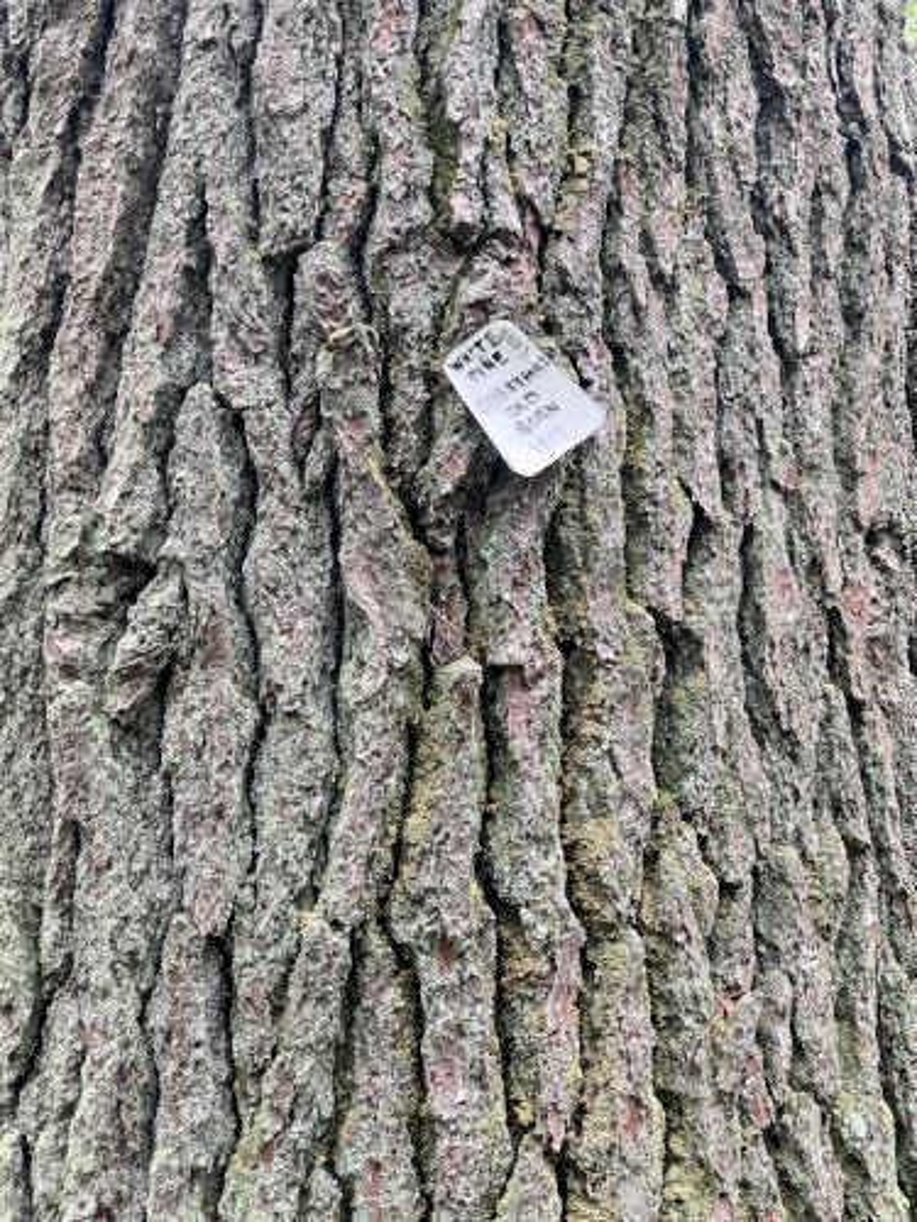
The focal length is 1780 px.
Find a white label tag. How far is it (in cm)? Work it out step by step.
Position in the image: (522, 397)
Endpoints: (465, 340), (570, 448)
Size in the image = √((570 - 465)² + (448 - 340)²) = 151 px
Actual size ≈ 8.2 cm
Depth = focal length · actual size / size in the image = 1780 · 8.2 / 151 = 96.7 cm
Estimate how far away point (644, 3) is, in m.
1.083
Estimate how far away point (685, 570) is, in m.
1.032
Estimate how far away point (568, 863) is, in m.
0.950
